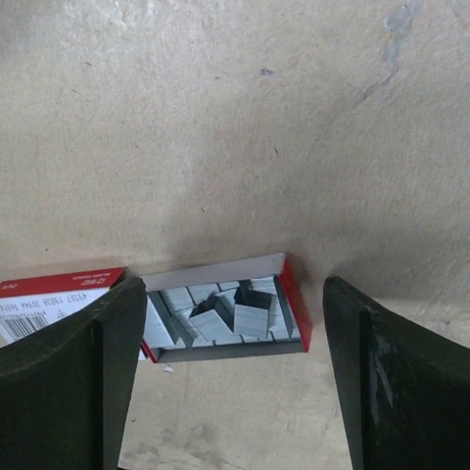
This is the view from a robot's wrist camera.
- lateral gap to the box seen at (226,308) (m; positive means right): -0.003
